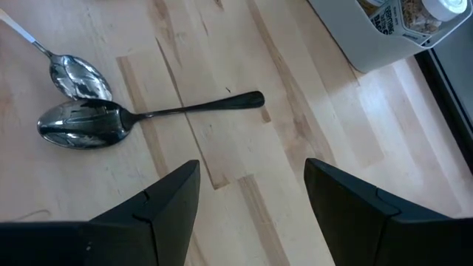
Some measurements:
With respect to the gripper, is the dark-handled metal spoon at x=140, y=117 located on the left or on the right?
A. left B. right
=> A
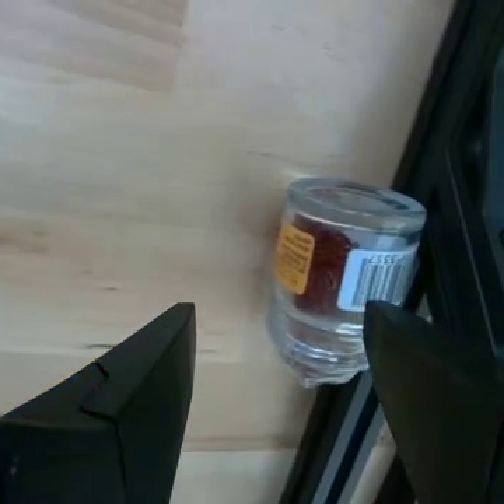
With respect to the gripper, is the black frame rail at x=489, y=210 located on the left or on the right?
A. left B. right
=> B
